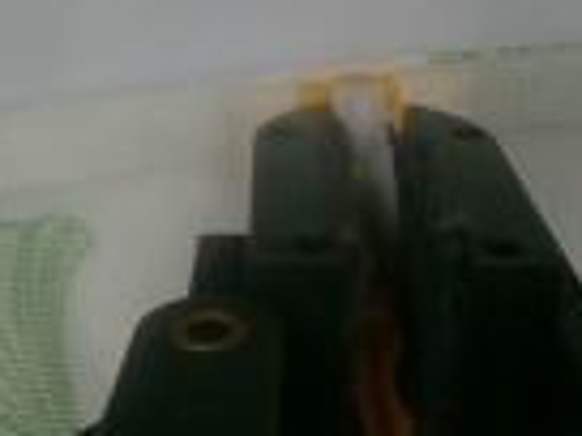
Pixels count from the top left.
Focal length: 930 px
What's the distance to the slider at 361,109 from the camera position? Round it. 10 centimetres.
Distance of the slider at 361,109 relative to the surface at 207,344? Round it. 4 centimetres.
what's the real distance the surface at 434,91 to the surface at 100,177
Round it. 4 centimetres.
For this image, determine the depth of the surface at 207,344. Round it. 7 centimetres.
